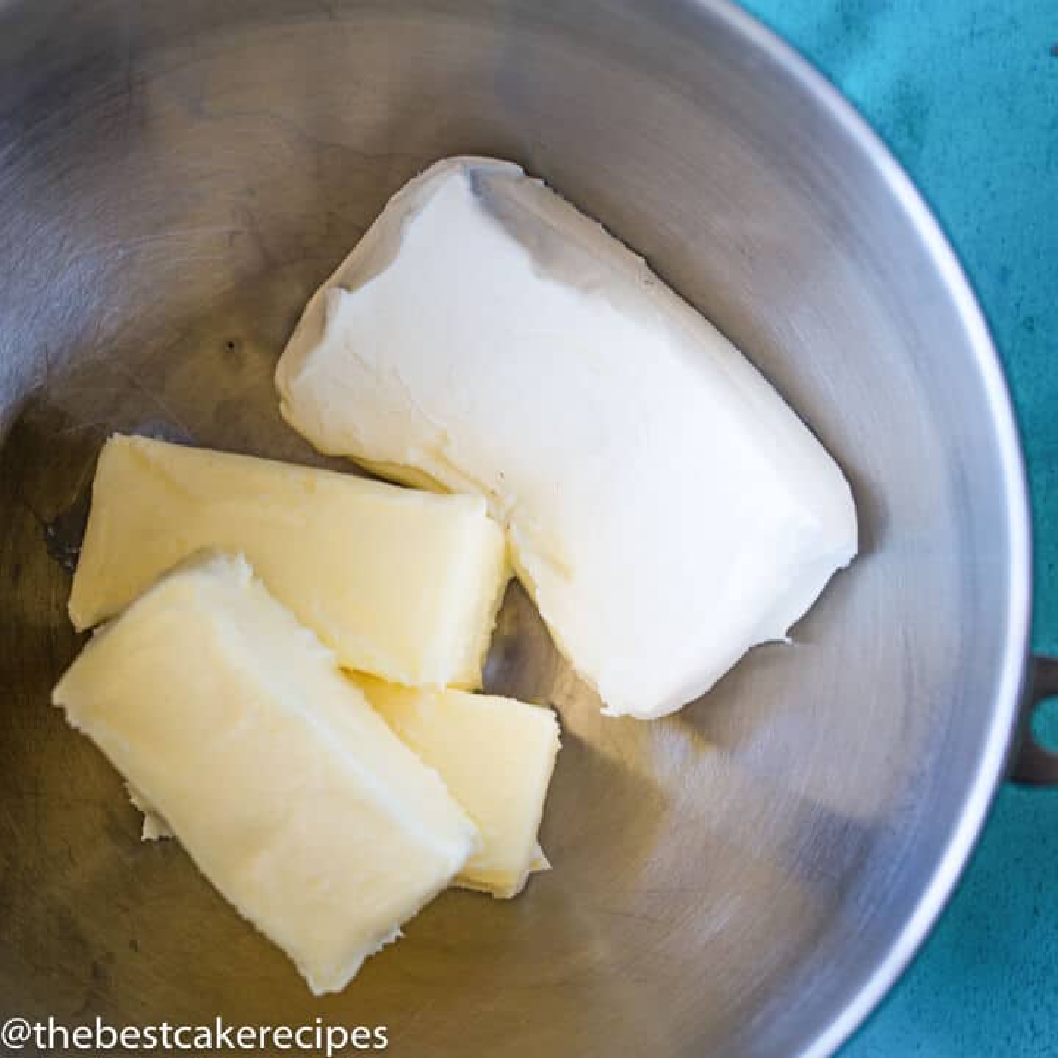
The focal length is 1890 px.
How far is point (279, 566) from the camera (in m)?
0.367
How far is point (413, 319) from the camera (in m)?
0.365
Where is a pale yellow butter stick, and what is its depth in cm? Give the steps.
Pixel: (303, 554)
Edge pixels: (96, 501), (497, 603)
Size in pixels = √((497 - 96)² + (603 - 501)²) = 414 px
Real size ≈ 8.0 cm
Distance = focal length × real size / size in pixels = 1890 × 8.0 / 414 = 36.5 cm
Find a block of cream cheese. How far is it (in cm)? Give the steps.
Pixel: (572, 426)
Edge pixels: (365, 237), (792, 620)
Size in pixels = √((792 - 365)² + (620 - 237)²) = 574 px
Real size ≈ 11.0 cm
Distance = focal length × real size / size in pixels = 1890 × 11.0 / 574 = 36.2 cm
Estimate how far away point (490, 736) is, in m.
0.367
